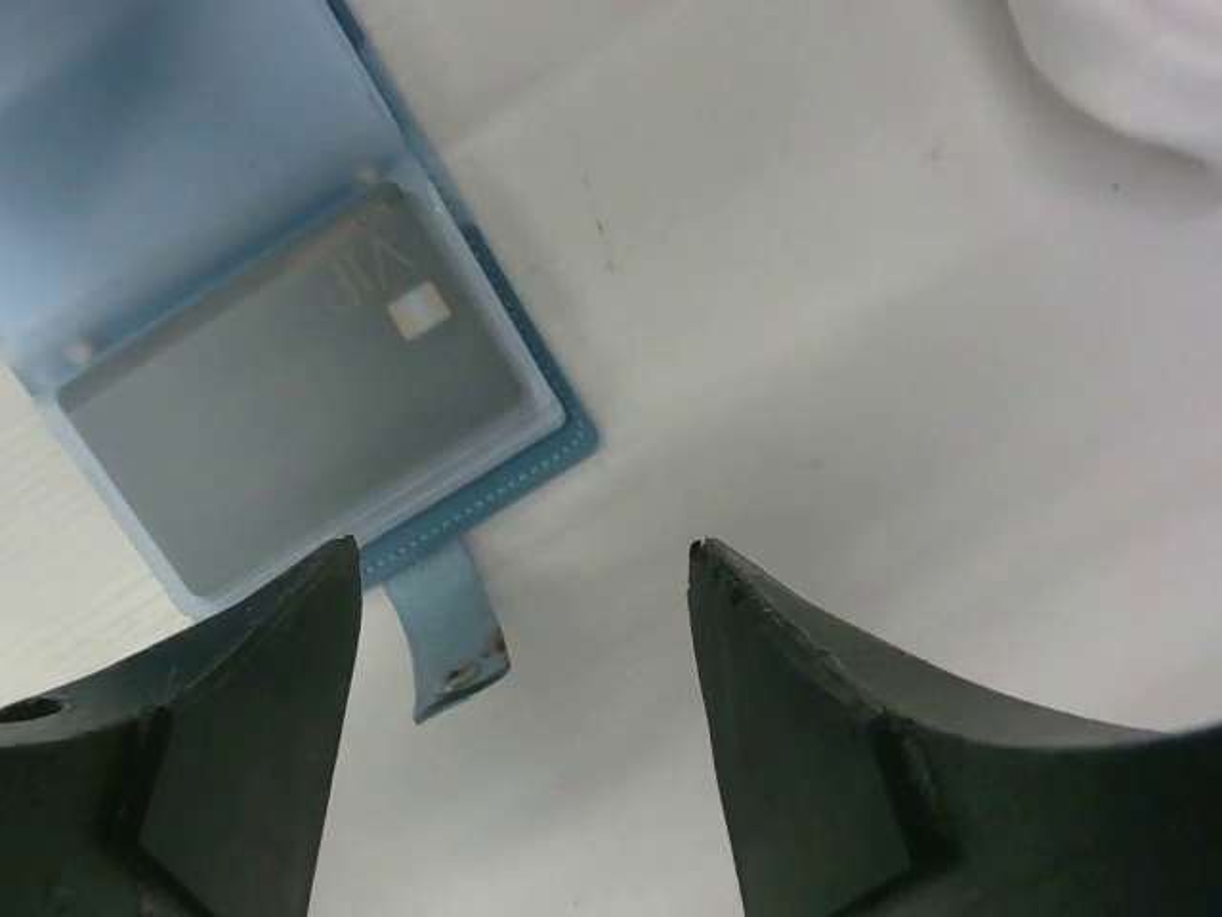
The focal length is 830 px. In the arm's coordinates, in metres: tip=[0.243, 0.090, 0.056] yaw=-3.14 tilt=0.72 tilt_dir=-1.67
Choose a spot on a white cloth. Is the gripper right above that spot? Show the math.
White cloth: pixel (1205, 75)
Spot straight below the gripper: (509, 505)
Gap right in the picture ≈ 0.125 m
Gap up in the picture ≈ 0.086 m
Picture right, in the arm's axes = (cos(yaw), sin(yaw)) = (cos(-3.14), sin(-3.14)) = (-1.000, -0.002)
Picture up, in the arm's axes = (-sin(yaw), cos(yaw)) = (0.002, -1.000)
Move = gap right × picture right + gap up × picture up = 0.125 × (-1.000, -0.002) + 0.086 × (0.002, -1.000) = (-0.125, -0.086) m
Goal = tip + move = (0.243, 0.090) + (-0.125, -0.086) = (0.118, 0.004) m
Length of the move = √((-0.125)² + (-0.086)²) = 0.152 m
Lined up (within 0.02 m)? 0.152 ≥ 0.02, so no
